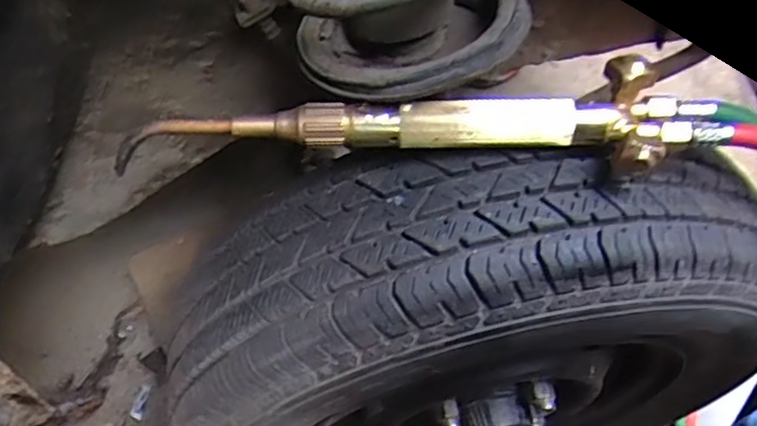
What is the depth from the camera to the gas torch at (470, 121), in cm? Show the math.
Edges: (143, 125), (755, 121)
True size across the view: about 35.7 cm
Apparent size = sqrt((755 - 143)^2 + (125 - 121)^2) = 612 px
Focal length: about 640 px
Depth = focal length * true size / apparent size = 640 * 35.7 / 612 = 37.3 cm
